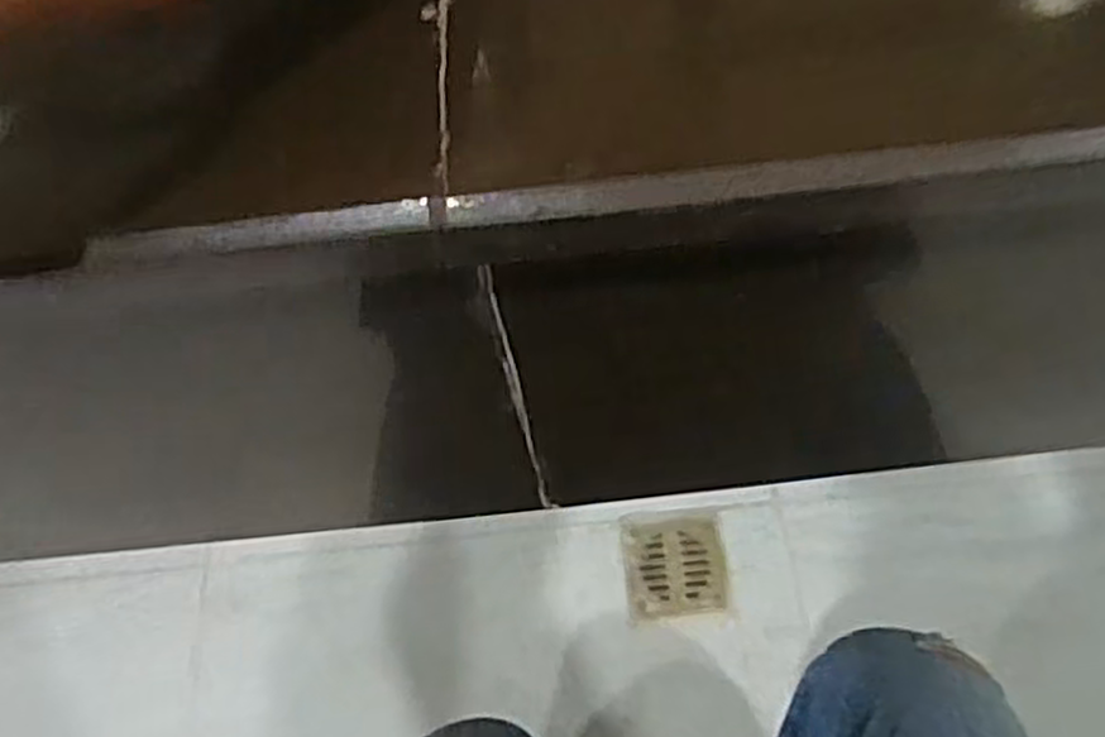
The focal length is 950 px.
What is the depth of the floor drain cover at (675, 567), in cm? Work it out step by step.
Edge pixels: (623, 564), (727, 564)
Physical size ~ 10.8 cm
Size in the image = 727 - 623 = 104 px
Depth = focal length * physical size / size in the image = 950 * 10.8 / 104 = 98.7 cm
